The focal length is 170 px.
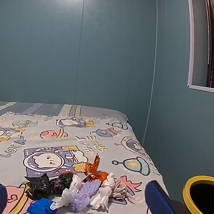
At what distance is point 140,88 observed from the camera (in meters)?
1.96

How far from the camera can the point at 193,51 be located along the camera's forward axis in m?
1.10

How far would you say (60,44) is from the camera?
5.979 ft

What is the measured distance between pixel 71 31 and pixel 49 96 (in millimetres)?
801

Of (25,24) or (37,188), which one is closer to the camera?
(37,188)

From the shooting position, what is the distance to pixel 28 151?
0.69 meters

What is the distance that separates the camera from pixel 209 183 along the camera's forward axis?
50.3cm

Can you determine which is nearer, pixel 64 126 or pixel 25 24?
pixel 64 126

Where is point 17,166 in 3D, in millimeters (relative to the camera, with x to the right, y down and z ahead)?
(-335, 219, 551)

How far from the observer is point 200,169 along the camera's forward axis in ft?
2.75

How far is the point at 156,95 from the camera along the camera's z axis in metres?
1.82

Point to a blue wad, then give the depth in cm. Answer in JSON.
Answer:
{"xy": [41, 207], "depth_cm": 32.9}

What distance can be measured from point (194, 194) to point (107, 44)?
67.37 inches

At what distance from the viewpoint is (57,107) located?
1702 millimetres

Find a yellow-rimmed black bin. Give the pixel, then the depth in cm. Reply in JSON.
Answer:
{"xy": [212, 197], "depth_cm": 48.9}

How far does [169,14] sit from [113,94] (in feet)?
3.62

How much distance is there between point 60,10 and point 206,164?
2.03 meters

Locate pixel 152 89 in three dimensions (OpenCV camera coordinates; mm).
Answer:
(529, -211, 1957)

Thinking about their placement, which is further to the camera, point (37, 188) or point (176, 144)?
point (176, 144)

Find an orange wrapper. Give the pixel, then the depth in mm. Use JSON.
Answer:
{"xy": [93, 170], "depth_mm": 554}
